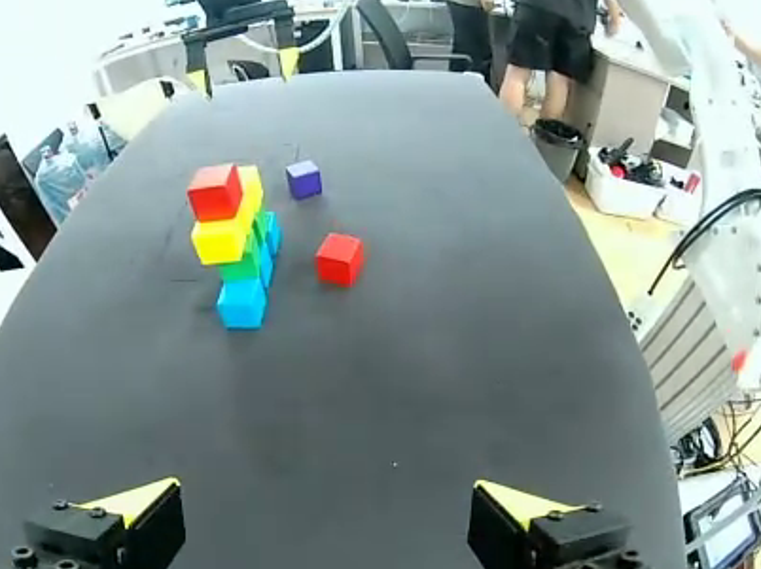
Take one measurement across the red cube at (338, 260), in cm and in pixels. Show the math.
Physical size ≈ 4.3 cm
Edges: (335, 284), (343, 235)
Size in the image = √((343 − 335)² + (284 − 235)²) = 50 px
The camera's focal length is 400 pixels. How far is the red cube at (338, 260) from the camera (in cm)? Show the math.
Depth = focal length × physical size ÷ size in the image = 400 × 4.3 ÷ 50 = 34.4 cm
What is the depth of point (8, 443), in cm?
28.1
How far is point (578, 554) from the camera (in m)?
0.061
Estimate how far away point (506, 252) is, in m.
0.352
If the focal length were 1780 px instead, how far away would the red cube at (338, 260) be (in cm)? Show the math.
Depth = focal length × physical size ÷ size in the image = 1780 × 4.3 ÷ 50 = 153.1 cm
